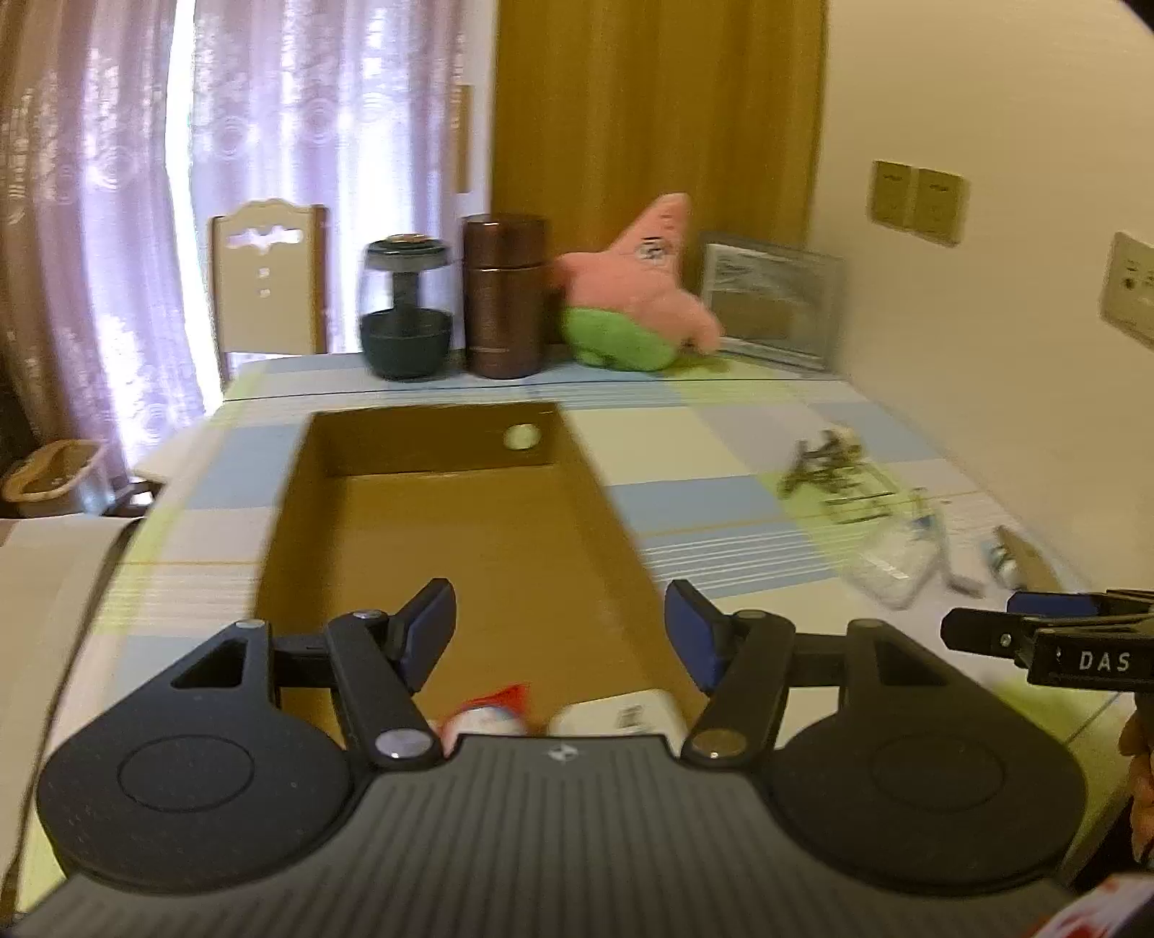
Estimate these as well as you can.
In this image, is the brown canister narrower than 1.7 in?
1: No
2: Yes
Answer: 1
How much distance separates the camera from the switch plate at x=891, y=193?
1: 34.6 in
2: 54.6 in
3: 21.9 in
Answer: 3
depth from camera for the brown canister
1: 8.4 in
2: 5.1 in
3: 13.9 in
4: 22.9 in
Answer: 4
